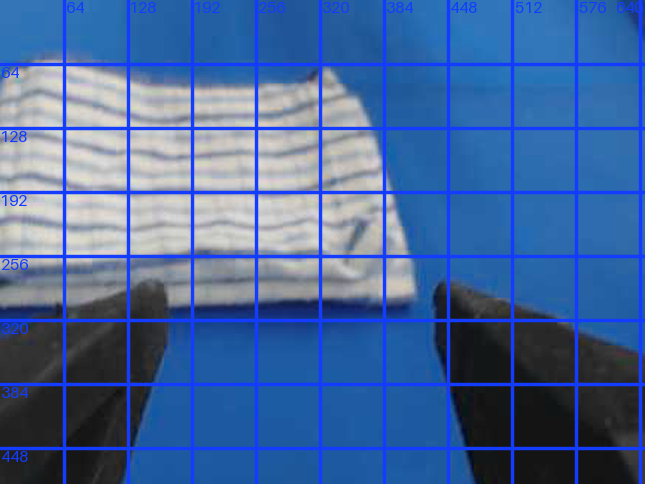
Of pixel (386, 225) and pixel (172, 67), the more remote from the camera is pixel (172, 67).
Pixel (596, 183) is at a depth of 47.6 cm.
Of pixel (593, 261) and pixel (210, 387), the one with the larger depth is pixel (593, 261).
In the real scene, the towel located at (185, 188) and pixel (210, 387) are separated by 10.7 cm, point to point.
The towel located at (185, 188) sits 42.9 cm from the camera.
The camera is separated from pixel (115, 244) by 39.1 cm.
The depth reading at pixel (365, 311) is 39.9 cm.
